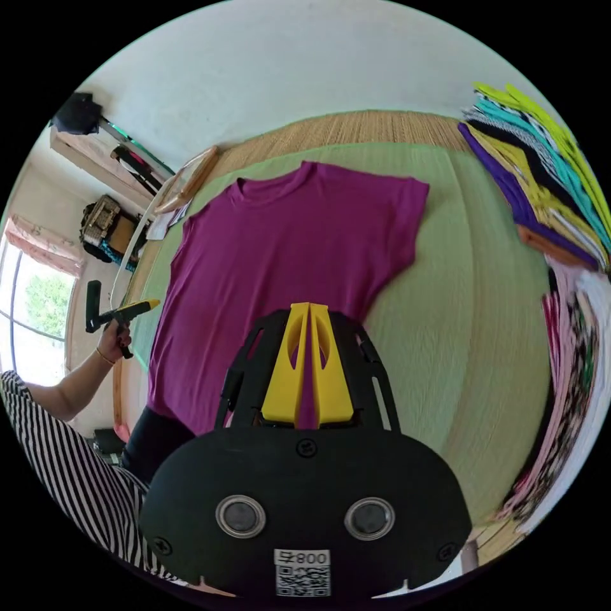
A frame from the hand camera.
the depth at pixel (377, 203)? Around 28.4 cm.
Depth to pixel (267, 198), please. Somewhere near 40.0 cm.
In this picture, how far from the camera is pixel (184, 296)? That's 43.8 cm.
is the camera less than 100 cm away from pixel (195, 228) Yes.
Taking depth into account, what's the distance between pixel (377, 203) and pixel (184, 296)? That's roughly 53.4 cm.
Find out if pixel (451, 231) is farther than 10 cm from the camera Yes.
